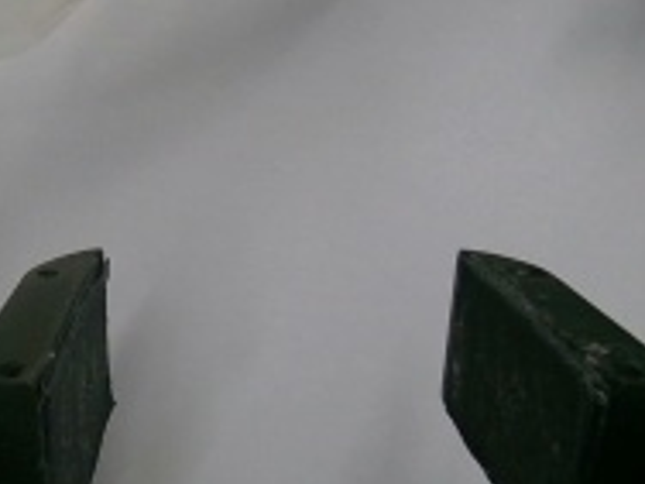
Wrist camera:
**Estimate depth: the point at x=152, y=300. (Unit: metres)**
0.141m

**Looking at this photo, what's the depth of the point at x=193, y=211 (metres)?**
0.154m

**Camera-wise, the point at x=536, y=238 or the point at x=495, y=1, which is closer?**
the point at x=536, y=238

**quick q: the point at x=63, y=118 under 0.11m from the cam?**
no

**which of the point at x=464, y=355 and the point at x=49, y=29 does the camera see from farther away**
the point at x=49, y=29

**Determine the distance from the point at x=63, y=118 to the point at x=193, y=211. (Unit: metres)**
0.033m

